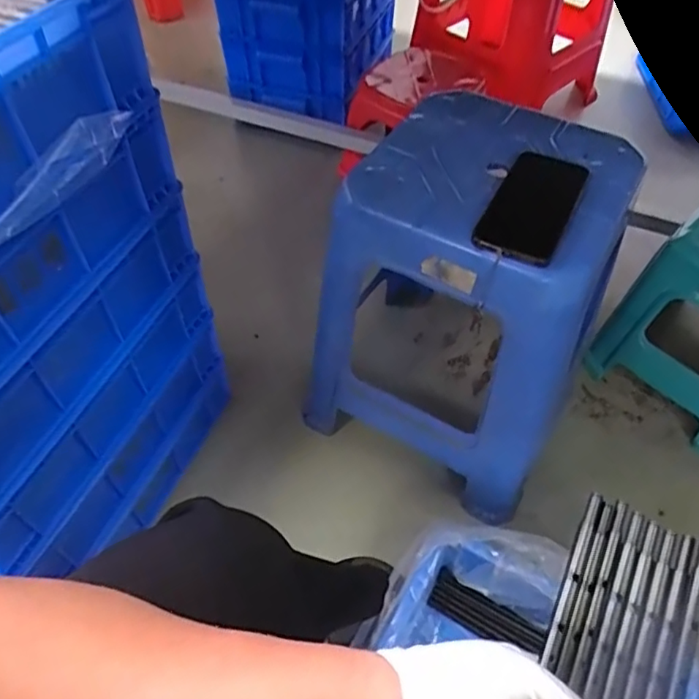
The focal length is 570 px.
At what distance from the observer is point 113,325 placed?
1.884ft

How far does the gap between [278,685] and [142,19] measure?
1667 millimetres

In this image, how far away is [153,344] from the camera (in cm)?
65.4

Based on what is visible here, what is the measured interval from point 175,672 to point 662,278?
0.80m

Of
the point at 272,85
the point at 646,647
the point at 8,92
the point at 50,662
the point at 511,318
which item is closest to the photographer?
the point at 50,662

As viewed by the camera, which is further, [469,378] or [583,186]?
[469,378]

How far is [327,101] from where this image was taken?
3.919 feet

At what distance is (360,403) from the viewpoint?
813mm

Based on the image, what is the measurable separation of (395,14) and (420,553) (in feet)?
4.10

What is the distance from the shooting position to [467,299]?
57.0 cm

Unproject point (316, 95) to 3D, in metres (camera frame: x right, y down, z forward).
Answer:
(-0.067, -0.525, 1.176)

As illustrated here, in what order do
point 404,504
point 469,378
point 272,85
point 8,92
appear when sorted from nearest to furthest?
point 8,92
point 404,504
point 469,378
point 272,85

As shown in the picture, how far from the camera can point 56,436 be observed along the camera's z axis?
556 mm

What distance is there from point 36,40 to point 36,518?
1.404 ft

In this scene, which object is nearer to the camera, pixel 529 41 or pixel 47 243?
pixel 47 243

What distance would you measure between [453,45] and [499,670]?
1490mm

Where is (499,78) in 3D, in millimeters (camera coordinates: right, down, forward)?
(323, -583, 1226)

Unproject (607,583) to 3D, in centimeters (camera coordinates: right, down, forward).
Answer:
(12.6, 11.4, 27.7)

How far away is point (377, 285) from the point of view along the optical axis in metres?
0.96

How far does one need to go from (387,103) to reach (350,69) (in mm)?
119

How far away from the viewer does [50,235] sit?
1.519 feet

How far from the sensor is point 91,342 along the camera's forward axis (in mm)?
551

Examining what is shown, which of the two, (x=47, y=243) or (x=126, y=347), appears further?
(x=126, y=347)
